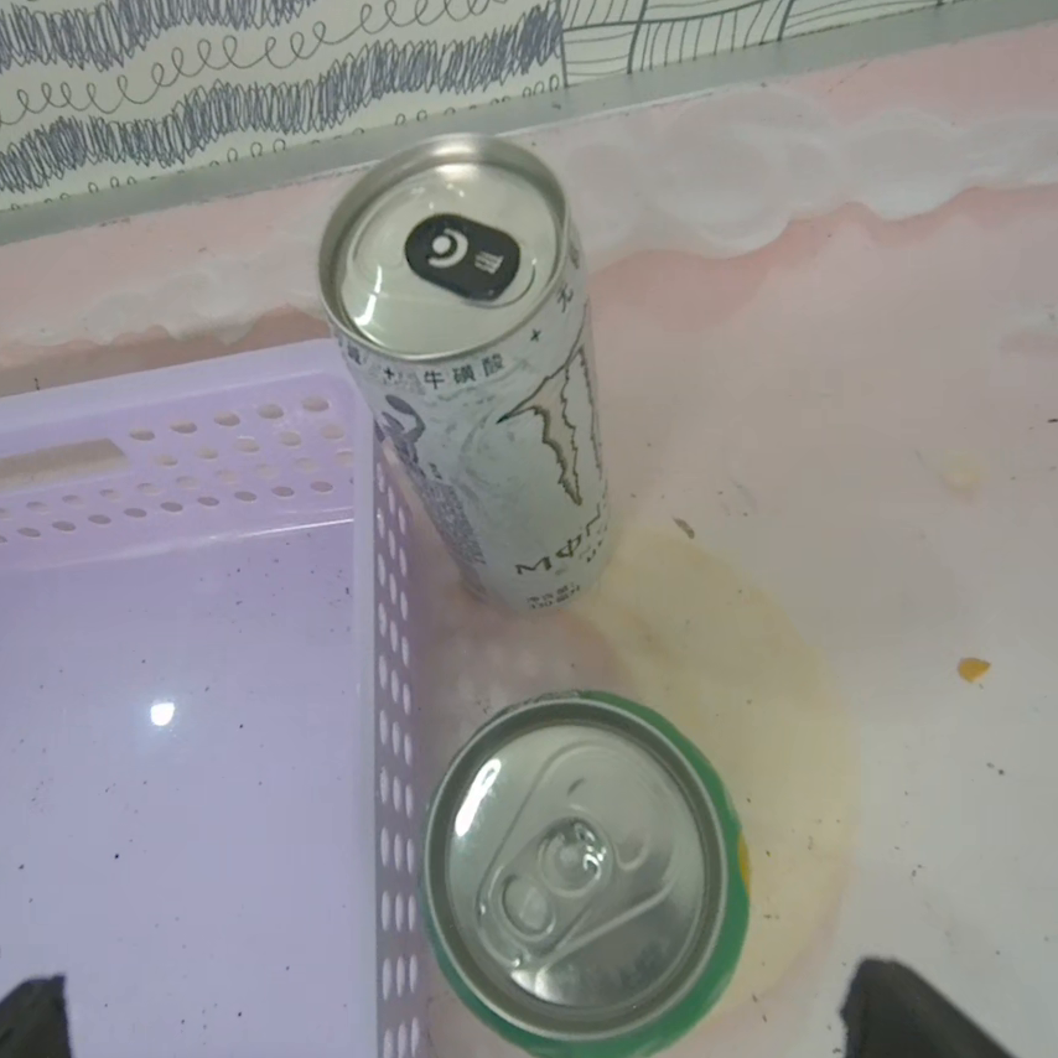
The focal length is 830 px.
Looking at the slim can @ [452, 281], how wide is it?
4.8 centimetres
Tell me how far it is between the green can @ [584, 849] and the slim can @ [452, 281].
10.5 centimetres
